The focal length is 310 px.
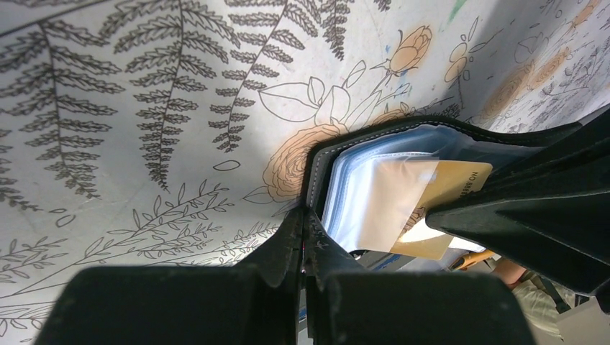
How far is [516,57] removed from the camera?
16.2cm

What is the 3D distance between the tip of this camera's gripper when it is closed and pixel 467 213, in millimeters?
84

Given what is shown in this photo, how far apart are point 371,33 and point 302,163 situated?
0.174 ft

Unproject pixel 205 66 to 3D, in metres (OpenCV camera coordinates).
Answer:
(-0.024, -0.026, 0.074)

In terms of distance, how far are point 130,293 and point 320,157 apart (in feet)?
0.32

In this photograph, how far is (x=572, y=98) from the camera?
288mm

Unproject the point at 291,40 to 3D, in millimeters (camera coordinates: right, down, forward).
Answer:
(-4, -36, 82)

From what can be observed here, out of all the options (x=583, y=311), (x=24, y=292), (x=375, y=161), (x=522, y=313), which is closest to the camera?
(x=522, y=313)

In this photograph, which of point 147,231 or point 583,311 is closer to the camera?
point 147,231

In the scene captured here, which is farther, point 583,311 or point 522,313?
point 583,311

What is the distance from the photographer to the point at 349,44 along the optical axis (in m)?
0.09

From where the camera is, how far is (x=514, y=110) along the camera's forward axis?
0.731ft

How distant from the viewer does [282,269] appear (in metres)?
0.08

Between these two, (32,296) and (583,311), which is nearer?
(32,296)

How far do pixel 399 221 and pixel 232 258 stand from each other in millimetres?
91

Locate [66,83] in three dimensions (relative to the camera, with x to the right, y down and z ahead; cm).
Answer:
(-4.8, -1.8, 6.1)

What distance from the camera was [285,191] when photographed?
13.2cm

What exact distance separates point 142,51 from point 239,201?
66 millimetres

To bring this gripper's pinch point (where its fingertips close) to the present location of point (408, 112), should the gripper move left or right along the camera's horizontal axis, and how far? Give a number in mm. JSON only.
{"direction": "right", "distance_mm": 49}

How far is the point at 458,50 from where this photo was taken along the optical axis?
128 mm

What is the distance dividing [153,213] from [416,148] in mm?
116

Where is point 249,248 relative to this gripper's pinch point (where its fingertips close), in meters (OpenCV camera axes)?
(-0.025, 0.016, 0.000)

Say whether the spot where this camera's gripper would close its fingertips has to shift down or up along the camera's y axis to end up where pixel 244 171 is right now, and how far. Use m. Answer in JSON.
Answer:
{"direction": "up", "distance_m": 0.020}

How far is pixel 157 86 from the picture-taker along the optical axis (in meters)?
0.07

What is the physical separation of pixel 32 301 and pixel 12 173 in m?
0.05

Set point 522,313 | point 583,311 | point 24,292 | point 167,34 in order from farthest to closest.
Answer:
point 583,311 > point 24,292 > point 167,34 > point 522,313

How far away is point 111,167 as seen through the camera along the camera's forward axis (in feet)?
0.26
